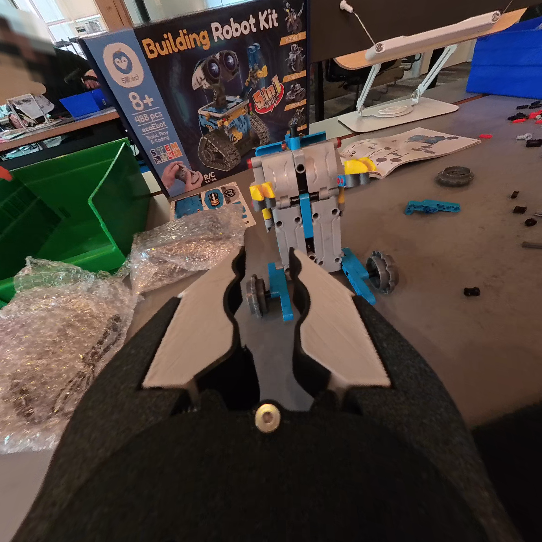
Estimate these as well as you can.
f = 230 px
Is distance camera to the spot at (x=190, y=235) smaller than 350 mm? Write 1 for yes and 0 for no.
=> 1
Is distance camera to the spot at (x=346, y=523) smaller than 77 mm? Write 1 for yes and 0 for no.
=> 1
Is distance camera to the spot at (x=74, y=224) smaller than 200 mm? Write 1 for yes and 0 for no.
=> 0
Is distance camera to the spot at (x=500, y=202) smaller than 600 mm? Write 1 for yes and 0 for no.
=> 1
Is distance camera to the spot at (x=240, y=150) smaller than 200 mm? Write 1 for yes and 0 for no.
=> 0
Is distance camera to the spot at (x=378, y=50) smaller than 600 mm? Write 1 for yes and 0 for no.
=> 1
Tell me how far into the scene the spot at (x=185, y=269) sits, measured from the camera. Tell me briefly.
=> 262 mm, roughly.
what's the real distance the spot at (x=185, y=269) to the spot at (x=500, y=202)
Tell me briefly.
=> That's roughly 375 mm.
